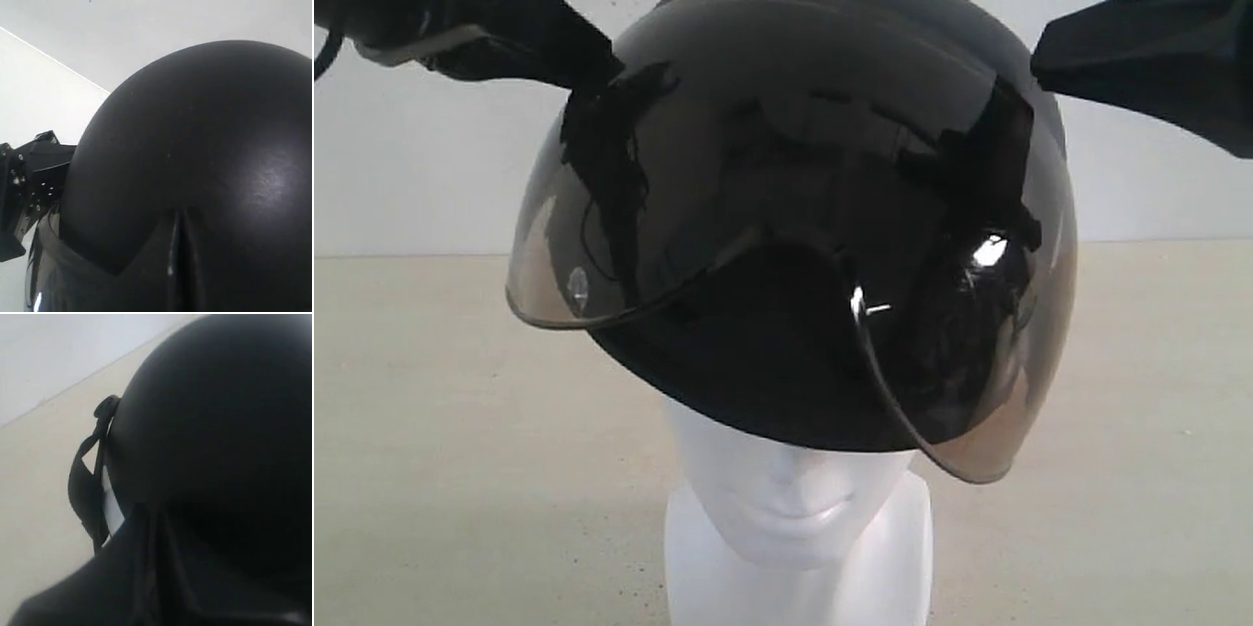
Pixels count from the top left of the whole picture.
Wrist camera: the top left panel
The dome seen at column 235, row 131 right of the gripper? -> yes
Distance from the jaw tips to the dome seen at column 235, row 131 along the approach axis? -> 0.5 cm
